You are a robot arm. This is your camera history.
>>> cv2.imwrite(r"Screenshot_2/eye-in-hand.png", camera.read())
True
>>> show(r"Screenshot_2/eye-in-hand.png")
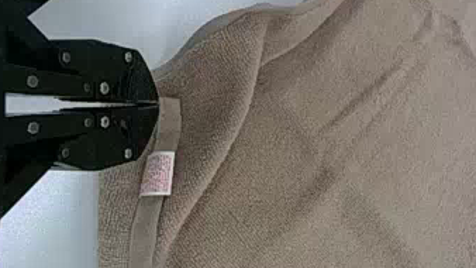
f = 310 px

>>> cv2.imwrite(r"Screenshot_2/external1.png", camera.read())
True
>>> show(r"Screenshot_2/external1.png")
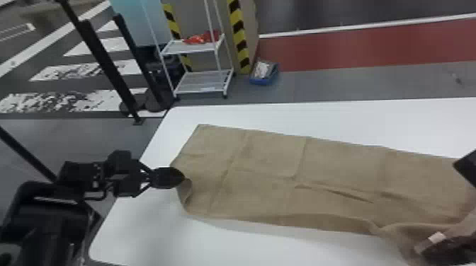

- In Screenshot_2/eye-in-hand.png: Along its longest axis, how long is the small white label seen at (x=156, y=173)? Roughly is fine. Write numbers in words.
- Three centimetres
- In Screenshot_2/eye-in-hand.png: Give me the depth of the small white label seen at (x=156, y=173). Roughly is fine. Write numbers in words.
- Nineteen centimetres
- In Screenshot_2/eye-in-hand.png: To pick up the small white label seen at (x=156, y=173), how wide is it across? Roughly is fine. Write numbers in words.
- Two centimetres
